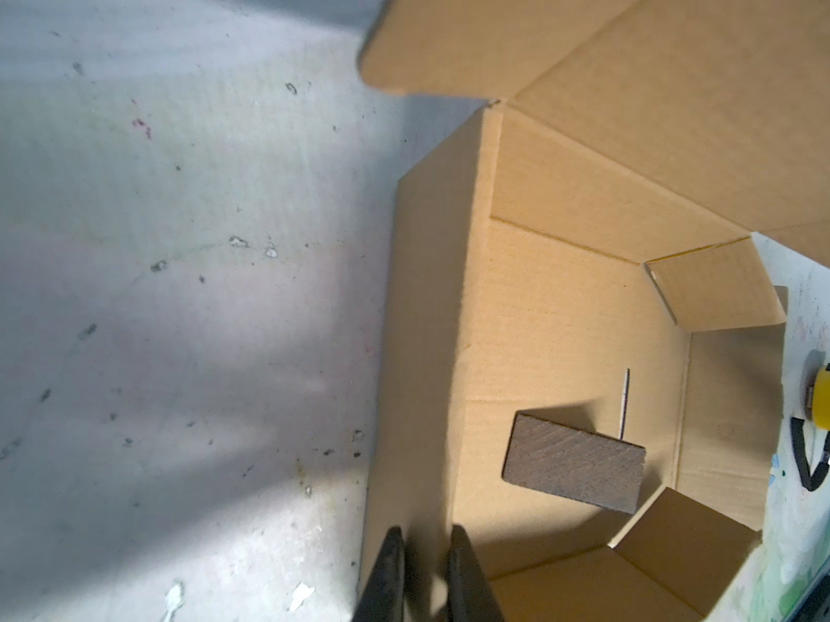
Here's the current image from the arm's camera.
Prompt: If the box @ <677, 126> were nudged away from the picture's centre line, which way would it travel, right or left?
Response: right

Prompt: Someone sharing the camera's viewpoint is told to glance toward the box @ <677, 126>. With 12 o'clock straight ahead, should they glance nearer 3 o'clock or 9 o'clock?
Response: 3 o'clock

